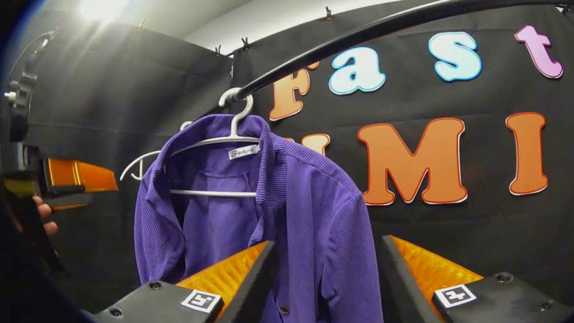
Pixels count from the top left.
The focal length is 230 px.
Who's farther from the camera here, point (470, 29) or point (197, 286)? point (470, 29)
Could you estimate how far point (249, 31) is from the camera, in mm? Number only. 1657
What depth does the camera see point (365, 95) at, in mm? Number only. 748
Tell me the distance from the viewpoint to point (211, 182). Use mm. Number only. 387
